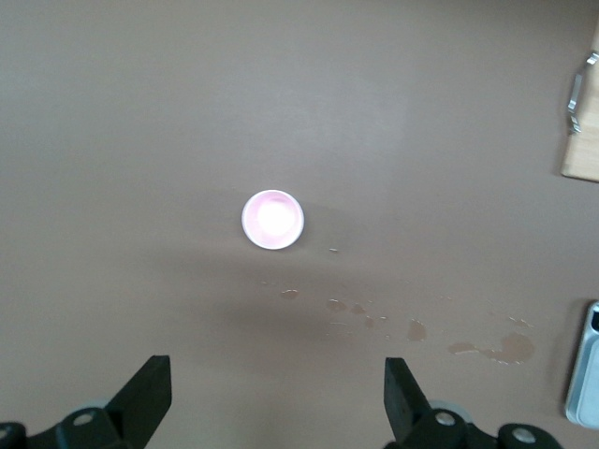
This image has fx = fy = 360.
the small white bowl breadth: 0.090m
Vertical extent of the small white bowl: 0.020m
